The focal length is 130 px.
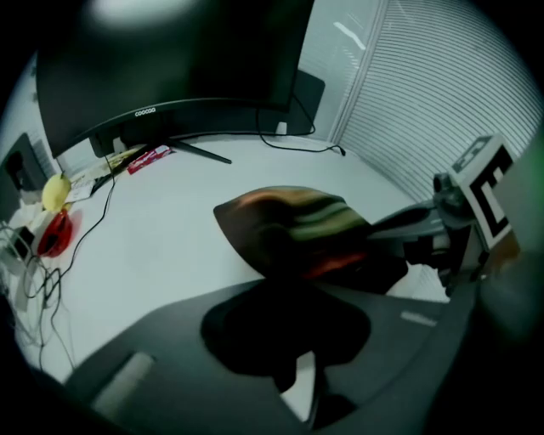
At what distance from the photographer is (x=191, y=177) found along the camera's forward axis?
0.682 feet

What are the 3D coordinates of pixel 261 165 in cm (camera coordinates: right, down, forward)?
(-3.2, -11.8, 28.2)

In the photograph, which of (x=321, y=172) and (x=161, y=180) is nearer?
(x=161, y=180)

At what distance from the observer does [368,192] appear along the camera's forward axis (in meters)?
0.32

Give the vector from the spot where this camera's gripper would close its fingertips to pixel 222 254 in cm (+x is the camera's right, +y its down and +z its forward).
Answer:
(-6.7, -1.1, 2.4)

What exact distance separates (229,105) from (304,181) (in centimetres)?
23.9

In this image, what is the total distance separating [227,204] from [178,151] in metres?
0.25

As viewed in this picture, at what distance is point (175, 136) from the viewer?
0.30 m

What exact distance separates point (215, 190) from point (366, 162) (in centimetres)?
71.4

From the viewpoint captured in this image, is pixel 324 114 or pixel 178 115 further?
pixel 324 114

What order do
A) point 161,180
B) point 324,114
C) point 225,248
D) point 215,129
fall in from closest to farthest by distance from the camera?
point 225,248 → point 161,180 → point 215,129 → point 324,114

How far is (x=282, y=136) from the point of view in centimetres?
48.9

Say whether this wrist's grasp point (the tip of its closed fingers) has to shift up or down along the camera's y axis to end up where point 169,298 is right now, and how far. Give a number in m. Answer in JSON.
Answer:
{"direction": "down", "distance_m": 0.028}

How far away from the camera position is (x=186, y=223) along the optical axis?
0.15 metres

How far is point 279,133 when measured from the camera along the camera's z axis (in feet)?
1.47

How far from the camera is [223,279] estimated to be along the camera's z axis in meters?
0.12

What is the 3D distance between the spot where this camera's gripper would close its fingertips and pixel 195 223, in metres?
0.13

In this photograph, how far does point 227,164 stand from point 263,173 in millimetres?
82

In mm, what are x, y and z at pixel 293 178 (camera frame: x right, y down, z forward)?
(40, -82, 271)

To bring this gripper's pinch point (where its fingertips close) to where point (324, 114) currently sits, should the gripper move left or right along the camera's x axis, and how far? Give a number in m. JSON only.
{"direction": "right", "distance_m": 0.234}

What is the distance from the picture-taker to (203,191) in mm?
191

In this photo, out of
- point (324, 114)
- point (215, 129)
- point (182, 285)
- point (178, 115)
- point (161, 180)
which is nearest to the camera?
point (182, 285)

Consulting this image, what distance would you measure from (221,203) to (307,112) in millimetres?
517

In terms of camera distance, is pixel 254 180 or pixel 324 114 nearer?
pixel 254 180

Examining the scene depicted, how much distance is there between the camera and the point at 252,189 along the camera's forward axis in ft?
0.72

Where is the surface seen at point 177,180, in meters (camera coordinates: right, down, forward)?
(-0.177, -0.065, 0.195)

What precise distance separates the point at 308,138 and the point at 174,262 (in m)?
0.72
